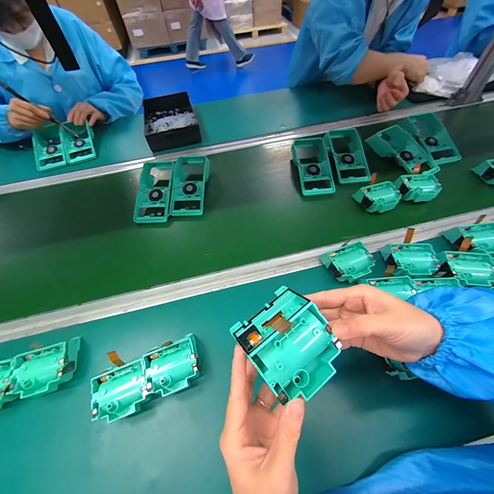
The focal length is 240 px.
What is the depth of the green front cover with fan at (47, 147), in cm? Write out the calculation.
Endpoints: (46, 125), (52, 170)
Real size ≈ 14.1 cm
Apparent size = √((52 - 46)² + (170 - 125)²) = 45 px
Distance = focal length × real size / apparent size = 240 × 14.1 / 45 = 75.2 cm
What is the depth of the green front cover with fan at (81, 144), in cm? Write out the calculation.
Endpoints: (70, 123), (80, 163)
Real size ≈ 13.0 cm
Apparent size = √((80 - 70)² + (163 - 123)²) = 41 px
Distance = focal length × real size / apparent size = 240 × 13.0 / 41 = 76.1 cm
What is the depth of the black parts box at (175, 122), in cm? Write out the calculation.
Endpoints: (144, 133), (198, 122)
Real size ≈ 18.5 cm
Apparent size = √((198 - 144)² + (133 - 122)²) = 55 px
Distance = focal length × real size / apparent size = 240 × 18.5 / 55 = 80.7 cm
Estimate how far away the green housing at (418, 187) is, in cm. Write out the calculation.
Endpoints: (396, 188), (440, 183)
Real size ≈ 10.3 cm
Apparent size = √((440 - 396)² + (188 - 183)²) = 44 px
Distance = focal length × real size / apparent size = 240 × 10.3 / 44 = 56.2 cm
